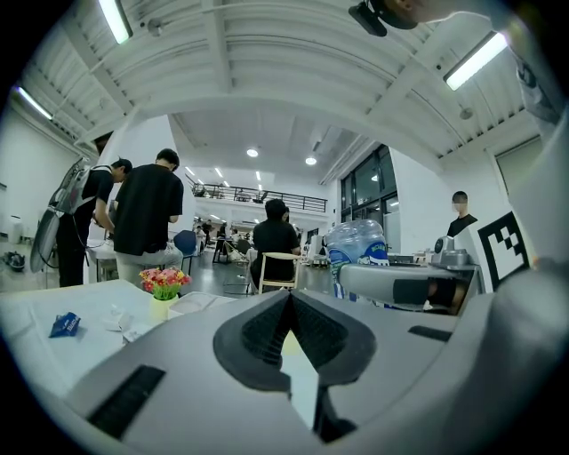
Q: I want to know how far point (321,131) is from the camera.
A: 4.42 m
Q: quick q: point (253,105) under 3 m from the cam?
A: yes
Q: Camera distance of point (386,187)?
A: 3.68 m
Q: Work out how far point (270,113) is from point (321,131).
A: 2.01 m
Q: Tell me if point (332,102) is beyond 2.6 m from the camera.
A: no
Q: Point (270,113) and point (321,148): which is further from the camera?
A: point (321,148)
